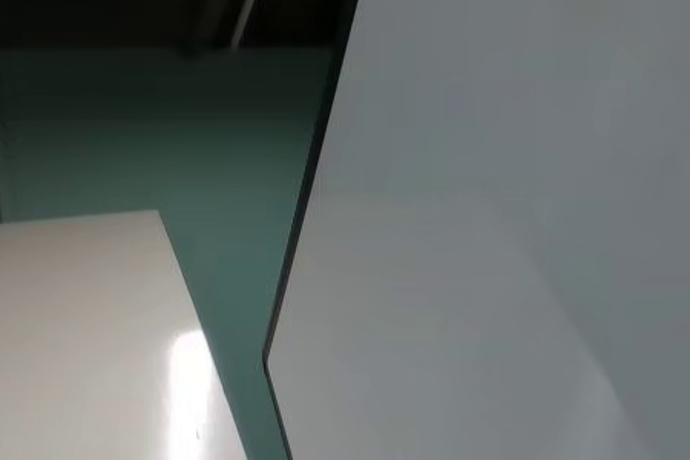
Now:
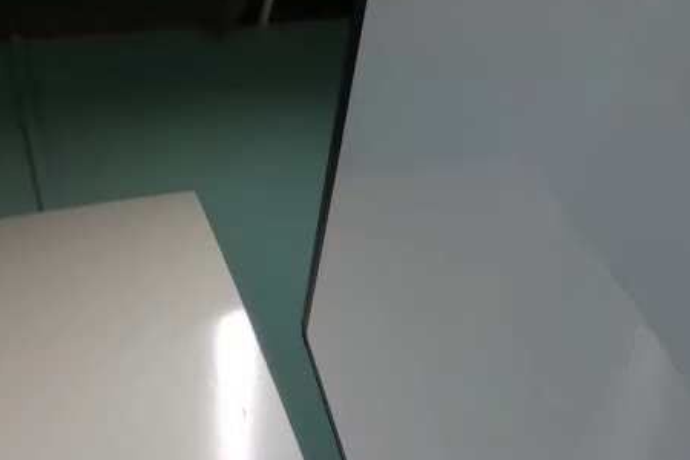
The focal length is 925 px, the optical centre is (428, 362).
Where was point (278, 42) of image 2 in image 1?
[249, 67]
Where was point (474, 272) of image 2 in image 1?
[438, 317]
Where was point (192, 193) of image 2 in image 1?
[155, 213]
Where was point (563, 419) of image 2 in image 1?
out of view
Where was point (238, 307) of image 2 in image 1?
[196, 328]
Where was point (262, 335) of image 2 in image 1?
[219, 357]
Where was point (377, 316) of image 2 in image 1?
[340, 351]
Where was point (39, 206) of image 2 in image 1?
out of view
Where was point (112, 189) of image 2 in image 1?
[74, 204]
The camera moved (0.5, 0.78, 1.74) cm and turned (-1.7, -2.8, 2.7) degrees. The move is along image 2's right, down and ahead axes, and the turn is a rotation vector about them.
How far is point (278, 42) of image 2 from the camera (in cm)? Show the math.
Same point in image 1: (249, 67)
Lens distortion: small
Corrected for the turn = (249, 67) rotated by (1.7, 2.8, -2.7) degrees = (280, 47)
Shift in y = 47 - 42 = 5 px, too small to triangulate
Depth ≈ 233.6 cm
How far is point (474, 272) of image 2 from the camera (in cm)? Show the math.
Same point in image 1: (438, 317)
Lens distortion: small
Corrected for the turn = (438, 317) rotated by (1.7, 2.8, -2.7) degrees = (481, 288)
Shift in y = 288 - 272 = 16 px
Pixels from centre = 288 - 362 = -74 px
Depth = (focal length × move down - pixels from centre × move ahead) / shift = (925 × 0.78 - (-74) × 1.74) / 16 = (721.5 - (-128.76)) / 16 = 850.26 / 16 = 53.1 cm
